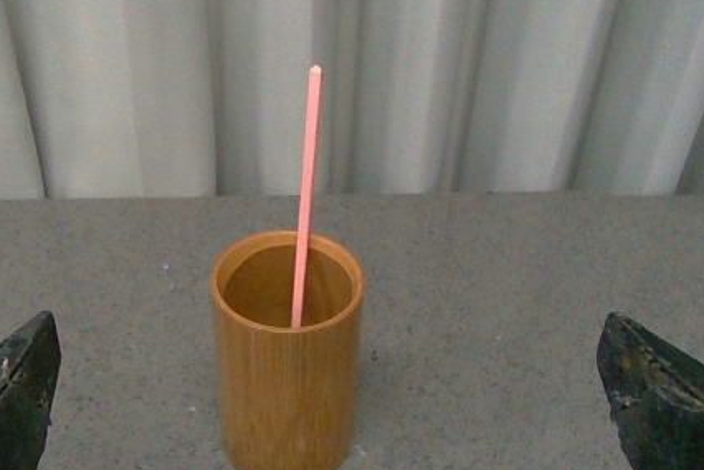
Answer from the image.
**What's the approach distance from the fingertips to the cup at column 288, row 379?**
15.7 centimetres

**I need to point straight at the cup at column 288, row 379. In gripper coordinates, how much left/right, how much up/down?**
right: 0.5 centimetres, then down: 17.8 centimetres

